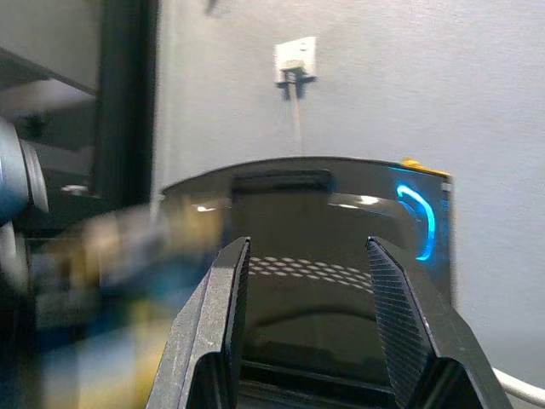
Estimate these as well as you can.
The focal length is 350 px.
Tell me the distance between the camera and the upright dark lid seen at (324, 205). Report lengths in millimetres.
425 mm
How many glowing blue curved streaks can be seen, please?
There is one glowing blue curved streak.
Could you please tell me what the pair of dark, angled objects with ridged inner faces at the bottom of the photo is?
They are the jaws of the gripper.
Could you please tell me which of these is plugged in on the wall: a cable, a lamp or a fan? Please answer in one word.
Cable
